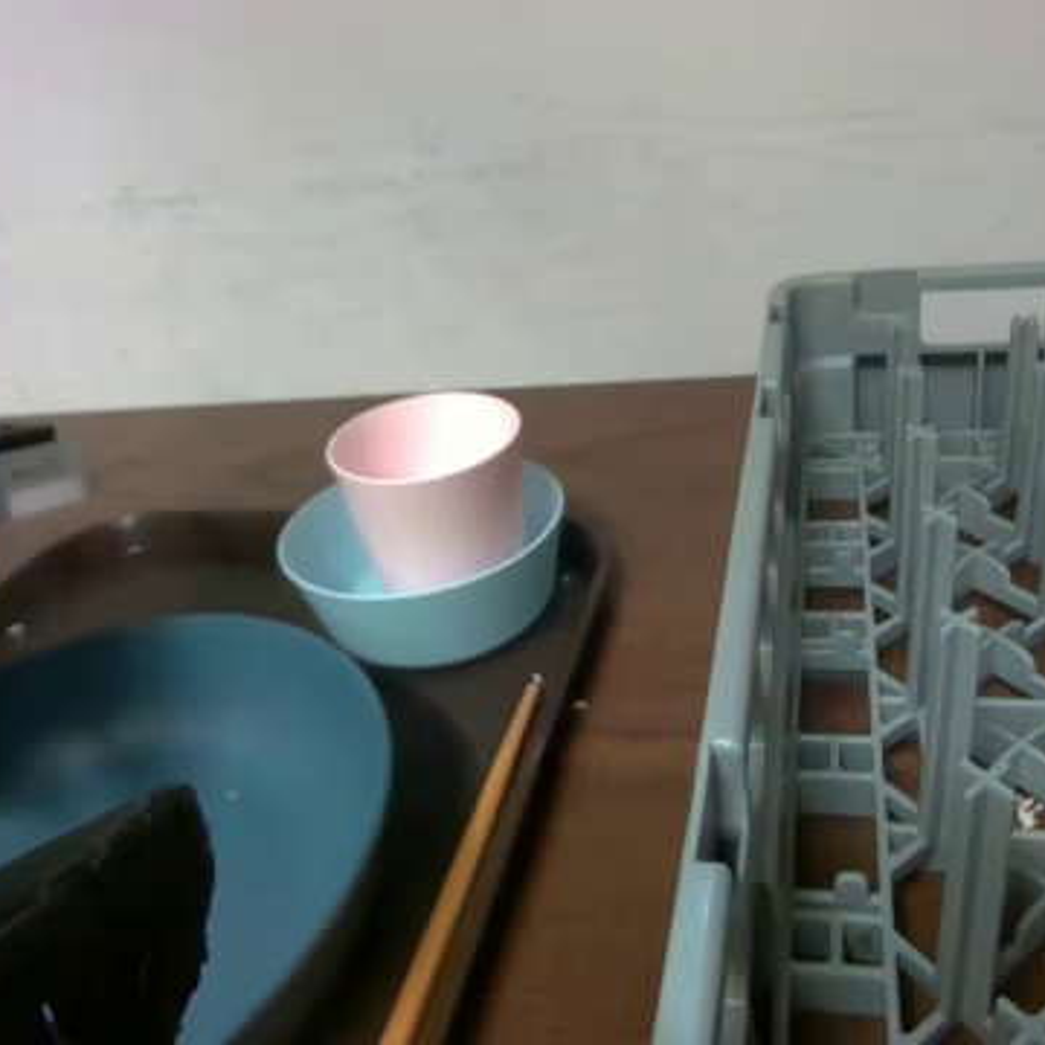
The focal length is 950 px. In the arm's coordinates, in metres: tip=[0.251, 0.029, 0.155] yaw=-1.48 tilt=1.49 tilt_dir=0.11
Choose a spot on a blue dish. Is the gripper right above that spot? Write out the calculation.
Blue dish: pixel (213, 701)
Going straight down, the gripper lands: below the picture
Error right in the picture ≈ -0.175 m
Error up in the picture ≈ 0.192 m
Picture right, in the arm's axes = (cos(yaw), sin(yaw)) = (cos(-1.48), sin(-1.48)) = (0.091, -0.996)
Picture up, in the arm's axes = (-sin(yaw), cos(yaw)) = (0.996, 0.091)
Move = error right × picture right + error up × picture up = -0.175 × (0.091, -0.996) + 0.192 × (0.996, 0.091) = (0.175, 0.192) m
Goal = tip + move = (0.251, 0.029) + (0.175, 0.192) = (0.426, 0.221) m
Length of the move = √(0.175² + 0.192²) = 0.260 m
Lined up (within 0.02 m)? 0.260 ≥ 0.02, so no
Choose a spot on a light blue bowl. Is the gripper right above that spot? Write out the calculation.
Light blue bowl: pixel (439, 625)
Going straight down, the gripper lands: below the picture
Error right in the picture ≈ -0.102 m
Error up in the picture ≈ 0.230 m
Picture right, in the arm's axes = (cos(yaw), sin(yaw)) = (cos(-1.48), sin(-1.48)) = (0.091, -0.996)
Picture up, in the arm's axes = (-sin(yaw), cos(yaw)) = (0.996, 0.091)
Move = error right × picture right + error up × picture up = -0.102 × (0.091, -0.996) + 0.230 × (0.996, 0.091) = (0.220, 0.123) m
Goal = tip + move = (0.251, 0.029) + (0.220, 0.123) = (0.471, 0.152) m
Length of the move = √(0.220² + 0.123²) = 0.252 m
Lined up (within 0.02 m)? 0.252 ≥ 0.02, so no
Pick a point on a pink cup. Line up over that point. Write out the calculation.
Pink cup: pixel (407, 518)
Going straight down, the gripper lands: below the picture
Error right in the picture ≈ -0.104 m
Error up in the picture ≈ 0.237 m
Picture right, in the arm's axes = (cos(yaw), sin(yaw)) = (cos(-1.48), sin(-1.48)) = (0.091, -0.996)
Picture up, in the arm's axes = (-sin(yaw), cos(yaw)) = (0.996, 0.091)
Move = error right × picture right + error up × picture up = -0.104 × (0.091, -0.996) + 0.237 × (0.996, 0.091) = (0.227, 0.125) m
Goal = tip + move = (0.251, 0.029) + (0.227, 0.125) = (0.478, 0.154) m
Length of the move = √(0.227² + 0.125²) = 0.259 m
Already lined up (within 0.02 m)? 0.259 ≥ 0.02, so no
